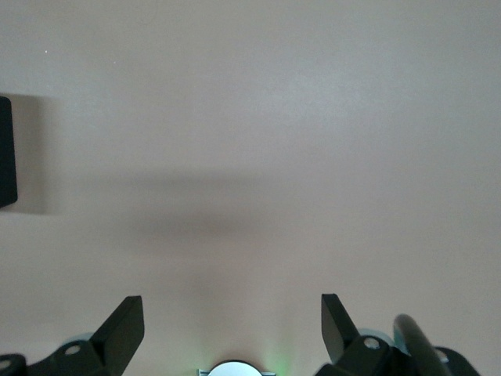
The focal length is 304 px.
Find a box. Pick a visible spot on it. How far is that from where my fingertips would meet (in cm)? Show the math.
Where the fingertips would meet: pixel (232, 299), depth: about 16.4 cm
Box: pixel (7, 153), depth: about 60.9 cm
Ahead = object depth - fingertip depth = 60.9 - 16.4 = 44.5 cm
Right of the fingertips: about -48.7 cm
Down from the fingertips: about -13.3 cm
Total distance = sqrt(ahead^2 + right^2 + down^2) = sqrt(44.5^2 + (-48.7)^2 + (-13.3)^2) = 67.3 cm
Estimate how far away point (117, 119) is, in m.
0.619
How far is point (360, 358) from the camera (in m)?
0.098
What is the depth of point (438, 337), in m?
0.681
